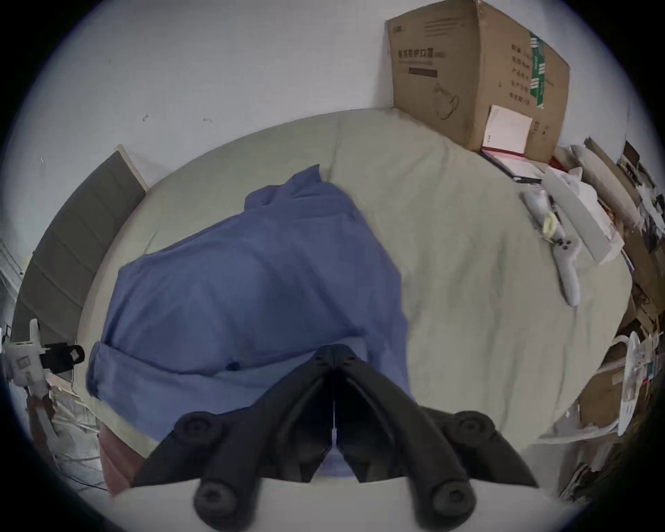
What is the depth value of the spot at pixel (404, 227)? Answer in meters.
0.27 m
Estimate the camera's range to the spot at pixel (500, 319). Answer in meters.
0.17 m
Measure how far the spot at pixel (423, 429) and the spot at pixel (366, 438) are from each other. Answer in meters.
0.03 m
